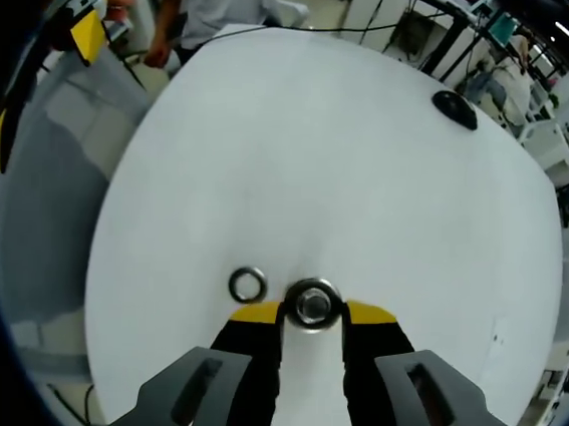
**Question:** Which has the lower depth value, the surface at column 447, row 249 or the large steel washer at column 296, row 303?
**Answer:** large steel washer at column 296, row 303

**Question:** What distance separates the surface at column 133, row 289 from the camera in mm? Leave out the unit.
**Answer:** 174

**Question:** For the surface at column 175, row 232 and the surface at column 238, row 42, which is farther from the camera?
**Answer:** surface at column 238, row 42

